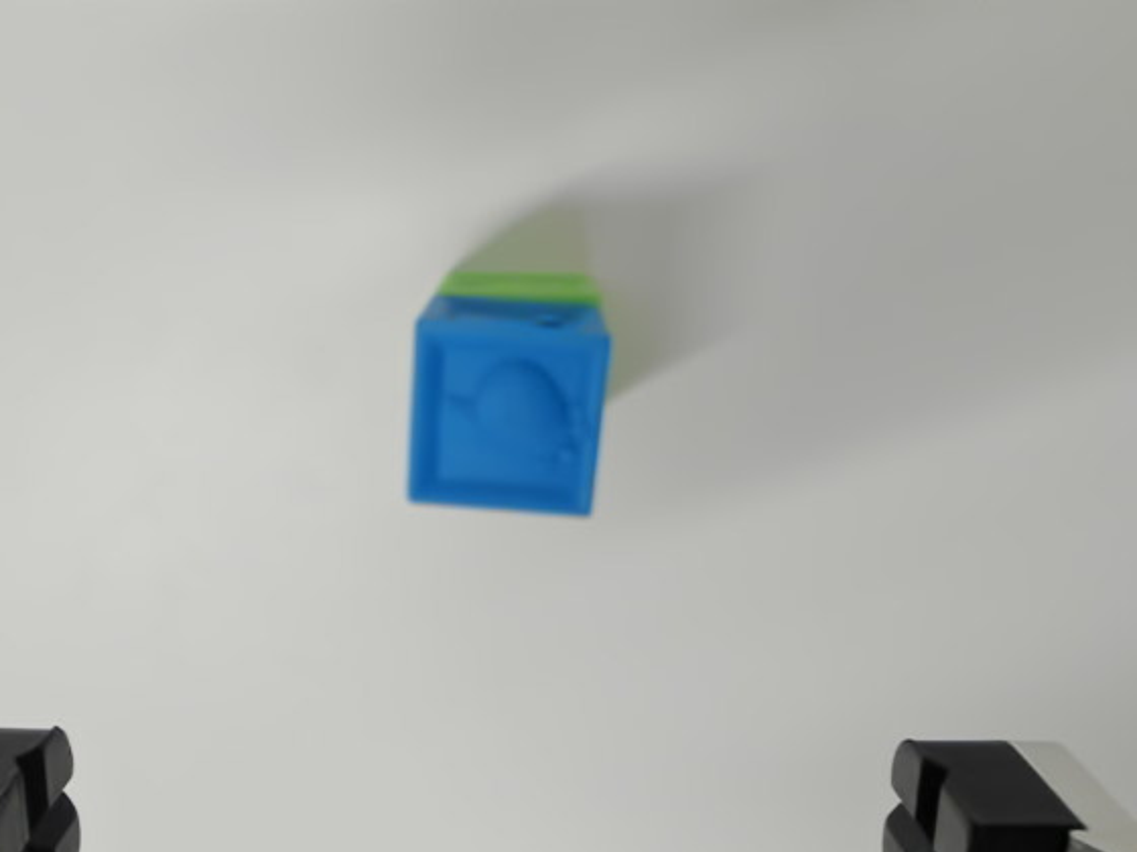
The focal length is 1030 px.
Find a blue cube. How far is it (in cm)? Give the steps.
Pixel: (512, 374)
Opposite edges: (416, 396), (602, 410)
Size in the image = √((602 - 416)² + (410 - 396)²) = 187 px
Physical size ≈ 5.2 cm
Depth = focal length · physical size / size in the image = 1030 · 5.2 / 187 = 28.6 cm
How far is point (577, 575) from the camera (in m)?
0.414
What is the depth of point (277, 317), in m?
0.385
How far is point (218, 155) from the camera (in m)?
0.368
